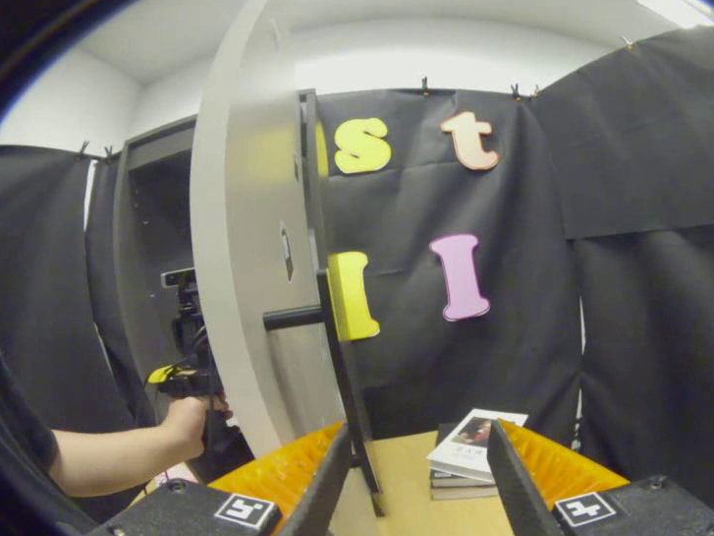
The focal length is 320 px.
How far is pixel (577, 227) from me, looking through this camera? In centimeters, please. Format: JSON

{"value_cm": 90.6}

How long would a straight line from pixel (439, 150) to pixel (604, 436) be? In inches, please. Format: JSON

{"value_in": 54.7}

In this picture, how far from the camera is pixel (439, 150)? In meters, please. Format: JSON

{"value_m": 1.062}

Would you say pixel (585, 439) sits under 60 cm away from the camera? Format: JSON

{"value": false}

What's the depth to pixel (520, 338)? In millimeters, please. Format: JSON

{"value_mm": 951}

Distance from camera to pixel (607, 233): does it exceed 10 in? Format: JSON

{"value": true}

